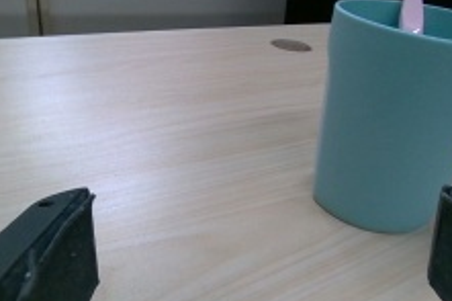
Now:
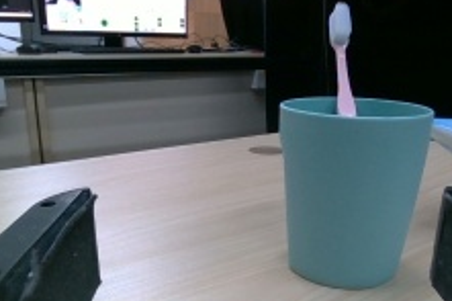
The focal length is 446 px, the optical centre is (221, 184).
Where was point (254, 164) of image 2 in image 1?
[277, 62]
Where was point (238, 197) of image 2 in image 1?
[258, 102]
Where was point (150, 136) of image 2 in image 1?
[158, 7]
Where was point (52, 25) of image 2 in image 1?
out of view
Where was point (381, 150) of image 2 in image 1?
out of view
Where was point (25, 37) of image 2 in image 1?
out of view
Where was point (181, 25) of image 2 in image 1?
out of view
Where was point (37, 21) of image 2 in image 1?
out of view
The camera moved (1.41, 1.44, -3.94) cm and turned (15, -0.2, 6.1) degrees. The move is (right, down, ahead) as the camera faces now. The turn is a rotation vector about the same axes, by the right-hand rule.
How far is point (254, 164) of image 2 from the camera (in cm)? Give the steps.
Same point in image 1: (277, 62)
Lens distortion: small
Corrected for the turn = (277, 62) rotated by (-15, 0.2, -6.1) degrees = (270, 176)
Parallax in x = 270 - 254 = 16 px
Pixels from centre = 270 - 221 = 49 px
Depth = (focal length · move right - pixels from centre · move ahead) / parallax = (446 · 1.41 - 49 · (-3.94)) / 16 = (628.86 - (-193.06)) / 16 = 821.92 / 16 = 51.4 cm
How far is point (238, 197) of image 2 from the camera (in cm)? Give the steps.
Same point in image 1: (258, 102)
Lens distortion: small
Corrected for the turn = (258, 102) rotated by (-15, 0.2, -6.1) degrees = (256, 216)
Parallax in y = 216 - 197 = 19 px
Pixels from centre = 216 - 184 = 32 px
Depth = (focal length · move down - pixels from centre · move ahead) / parallax = (446 · 1.44 - 32 · (-3.94)) / 19 = (642.24 - (-126.08)) / 19 = 768.32 / 19 = 40.4 cm
